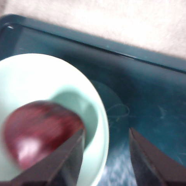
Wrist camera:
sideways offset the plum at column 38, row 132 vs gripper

With respect to the gripper tips, the lateral displacement of the plum at column 38, row 132 is 4.8 cm left.

